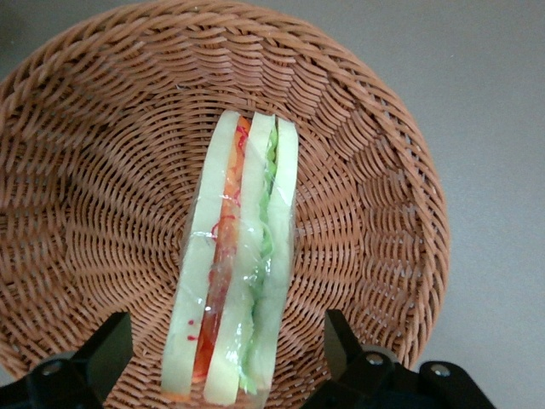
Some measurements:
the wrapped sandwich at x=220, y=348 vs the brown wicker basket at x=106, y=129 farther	brown wicker basket
